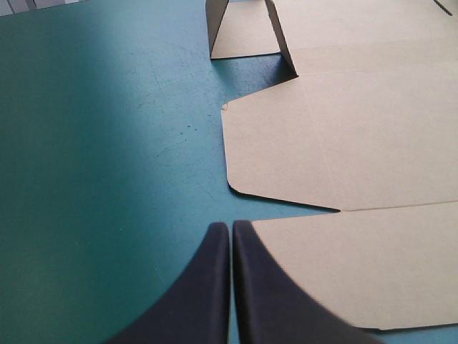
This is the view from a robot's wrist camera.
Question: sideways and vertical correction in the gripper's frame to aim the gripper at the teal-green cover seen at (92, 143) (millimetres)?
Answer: left: 149 millimetres, down: 58 millimetres

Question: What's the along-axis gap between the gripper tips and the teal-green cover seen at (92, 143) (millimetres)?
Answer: 277 millimetres

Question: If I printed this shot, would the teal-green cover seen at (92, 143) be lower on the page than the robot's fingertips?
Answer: no

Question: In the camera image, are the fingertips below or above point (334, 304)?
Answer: above

